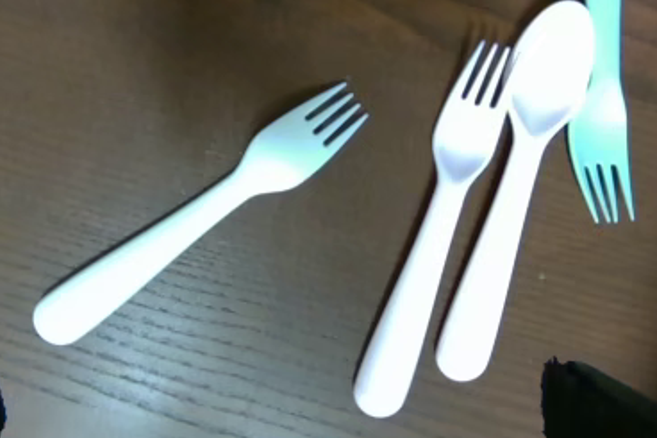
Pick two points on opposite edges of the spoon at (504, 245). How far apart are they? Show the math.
Real size ≈ 16.1 cm
Edge pixels: (469, 380), (568, 0)
Size in pixels = √((568 - 469)² + (380 - 0)²) = 393 px
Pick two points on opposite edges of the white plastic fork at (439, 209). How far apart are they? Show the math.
Real size ≈ 16.3 cm
Edge pixels: (366, 414), (498, 47)
Size in pixels = √((498 - 366)² + (414 - 47)²) = 390 px
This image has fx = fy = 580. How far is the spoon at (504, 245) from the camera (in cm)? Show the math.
Depth = focal length × real size / size in pixels = 580 × 16.1 / 393 = 23.8 cm
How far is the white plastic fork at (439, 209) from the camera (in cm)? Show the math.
Depth = focal length × real size / size in pixels = 580 × 16.3 / 390 = 24.2 cm
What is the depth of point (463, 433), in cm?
25.4
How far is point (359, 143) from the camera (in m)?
0.24
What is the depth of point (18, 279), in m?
0.24
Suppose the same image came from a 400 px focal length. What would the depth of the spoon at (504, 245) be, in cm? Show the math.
Depth = focal length × real size / size in pixels = 400 × 16.1 / 393 = 16.4 cm
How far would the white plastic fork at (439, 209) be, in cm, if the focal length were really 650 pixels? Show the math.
Depth = focal length × real size / size in pixels = 650 × 16.3 / 390 = 27.2 cm
